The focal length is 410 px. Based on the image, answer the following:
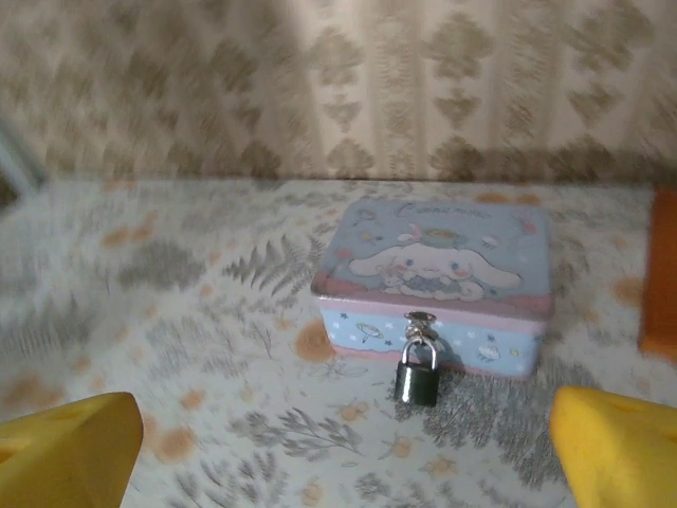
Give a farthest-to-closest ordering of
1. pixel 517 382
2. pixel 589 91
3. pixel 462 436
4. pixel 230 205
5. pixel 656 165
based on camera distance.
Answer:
1. pixel 230 205
2. pixel 656 165
3. pixel 589 91
4. pixel 517 382
5. pixel 462 436

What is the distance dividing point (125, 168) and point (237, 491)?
2.020 feet

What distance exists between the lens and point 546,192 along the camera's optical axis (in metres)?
0.487

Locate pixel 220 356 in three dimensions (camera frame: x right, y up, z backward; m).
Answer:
(-0.112, -0.095, -0.382)

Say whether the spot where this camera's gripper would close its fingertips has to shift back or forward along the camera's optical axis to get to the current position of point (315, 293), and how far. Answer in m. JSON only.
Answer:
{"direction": "forward", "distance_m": 0.225}

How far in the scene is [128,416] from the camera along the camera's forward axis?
9.0cm

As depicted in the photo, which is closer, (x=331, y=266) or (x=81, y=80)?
(x=331, y=266)

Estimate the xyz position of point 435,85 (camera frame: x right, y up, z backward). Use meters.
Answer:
(0.107, 0.193, -0.471)

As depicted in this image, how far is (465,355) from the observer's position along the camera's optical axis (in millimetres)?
314

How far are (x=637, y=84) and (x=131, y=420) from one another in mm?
517

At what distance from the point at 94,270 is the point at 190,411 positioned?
0.917 ft

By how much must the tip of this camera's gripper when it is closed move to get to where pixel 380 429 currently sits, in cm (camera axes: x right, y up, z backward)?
(2.8, -9.4, -21.2)

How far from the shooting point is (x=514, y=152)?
496 mm

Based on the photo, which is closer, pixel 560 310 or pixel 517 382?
pixel 517 382

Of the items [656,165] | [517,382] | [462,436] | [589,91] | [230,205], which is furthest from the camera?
[230,205]

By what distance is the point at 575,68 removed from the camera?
420 millimetres

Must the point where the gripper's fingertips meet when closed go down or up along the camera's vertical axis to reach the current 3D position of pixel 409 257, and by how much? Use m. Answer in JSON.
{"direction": "up", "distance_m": 0.032}

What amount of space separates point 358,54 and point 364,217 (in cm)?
21.8

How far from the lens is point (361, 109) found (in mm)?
519

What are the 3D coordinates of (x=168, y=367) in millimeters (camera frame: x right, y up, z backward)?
(-161, -106, -382)

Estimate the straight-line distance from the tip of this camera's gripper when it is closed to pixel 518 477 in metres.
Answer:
0.234

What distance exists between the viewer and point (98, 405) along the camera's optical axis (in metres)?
0.083

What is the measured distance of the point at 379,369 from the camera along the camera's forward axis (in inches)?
13.52

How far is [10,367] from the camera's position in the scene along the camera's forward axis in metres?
0.414

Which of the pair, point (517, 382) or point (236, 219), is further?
point (236, 219)

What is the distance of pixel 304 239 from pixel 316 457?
0.259m

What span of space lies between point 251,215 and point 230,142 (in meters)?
0.137
